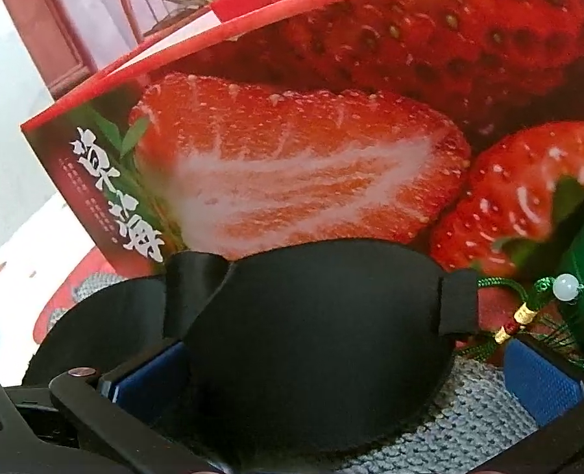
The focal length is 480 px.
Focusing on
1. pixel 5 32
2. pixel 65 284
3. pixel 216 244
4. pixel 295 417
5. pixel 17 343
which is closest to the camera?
pixel 295 417

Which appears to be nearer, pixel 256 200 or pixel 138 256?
pixel 256 200

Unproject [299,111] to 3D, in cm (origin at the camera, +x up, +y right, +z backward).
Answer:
(4.7, 0.2, -17.7)

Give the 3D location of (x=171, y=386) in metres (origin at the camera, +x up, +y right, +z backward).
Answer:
(-0.038, -0.031, -0.118)

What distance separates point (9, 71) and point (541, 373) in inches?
53.34

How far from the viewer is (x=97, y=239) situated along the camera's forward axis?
302mm

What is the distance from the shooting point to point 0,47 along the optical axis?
3.420 feet

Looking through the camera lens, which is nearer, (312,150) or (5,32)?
(312,150)

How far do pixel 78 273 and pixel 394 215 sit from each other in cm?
29.9

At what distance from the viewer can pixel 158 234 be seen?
26.8cm

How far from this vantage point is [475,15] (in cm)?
12.7

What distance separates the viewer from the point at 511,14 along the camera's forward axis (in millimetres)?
122

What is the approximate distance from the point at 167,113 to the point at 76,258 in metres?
0.265

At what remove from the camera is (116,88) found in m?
0.207

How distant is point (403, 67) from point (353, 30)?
2.1cm

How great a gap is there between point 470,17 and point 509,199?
0.220ft

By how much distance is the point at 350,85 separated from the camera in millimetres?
162

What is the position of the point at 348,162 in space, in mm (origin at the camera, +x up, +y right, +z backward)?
(29, 21, -184)

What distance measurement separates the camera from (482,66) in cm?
13.7

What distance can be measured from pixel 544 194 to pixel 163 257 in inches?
8.31

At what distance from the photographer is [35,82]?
1118mm

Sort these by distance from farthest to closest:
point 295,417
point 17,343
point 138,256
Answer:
point 17,343, point 138,256, point 295,417

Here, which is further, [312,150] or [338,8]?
[312,150]
